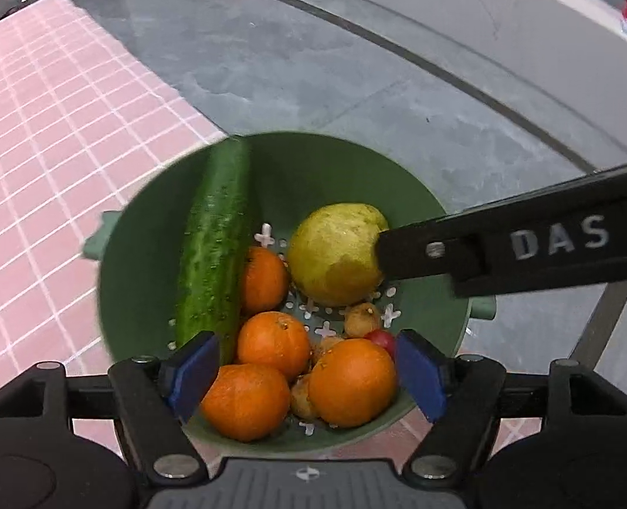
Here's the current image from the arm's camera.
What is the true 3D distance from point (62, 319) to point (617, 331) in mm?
935
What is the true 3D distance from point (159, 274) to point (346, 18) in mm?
1401
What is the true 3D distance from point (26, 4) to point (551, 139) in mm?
2390
